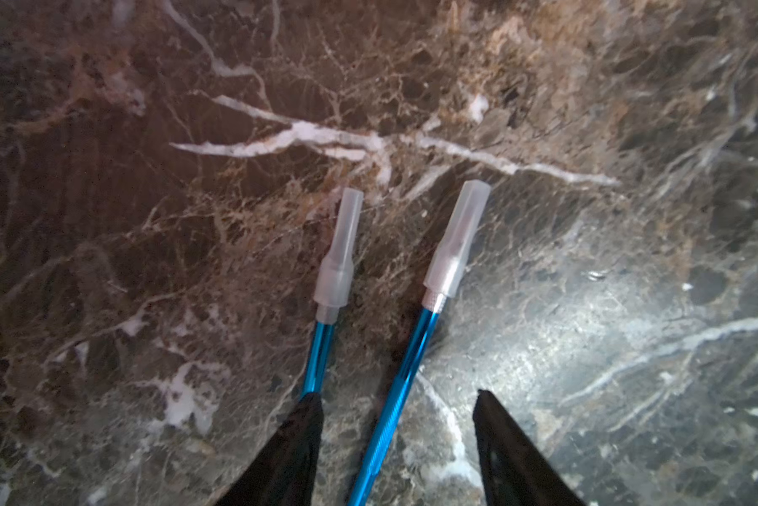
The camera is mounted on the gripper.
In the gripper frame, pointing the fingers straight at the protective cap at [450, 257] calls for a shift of 0.8 inches right and 1.4 inches up.
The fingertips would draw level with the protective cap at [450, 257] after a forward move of 1.3 inches.
